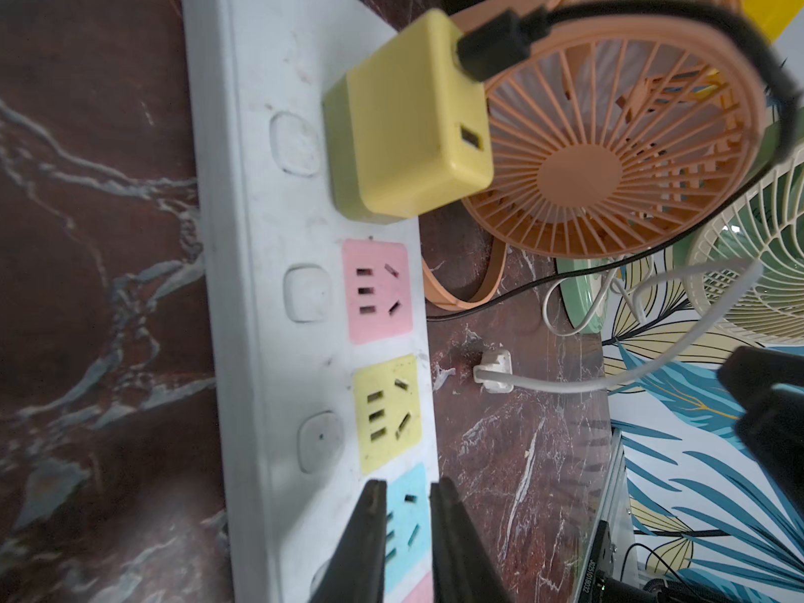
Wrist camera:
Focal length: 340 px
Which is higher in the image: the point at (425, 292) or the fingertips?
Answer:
the point at (425, 292)
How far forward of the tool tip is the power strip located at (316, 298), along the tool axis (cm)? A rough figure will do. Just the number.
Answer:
3
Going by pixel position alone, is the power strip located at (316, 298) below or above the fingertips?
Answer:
above
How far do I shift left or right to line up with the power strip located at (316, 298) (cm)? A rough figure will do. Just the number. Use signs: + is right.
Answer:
-3
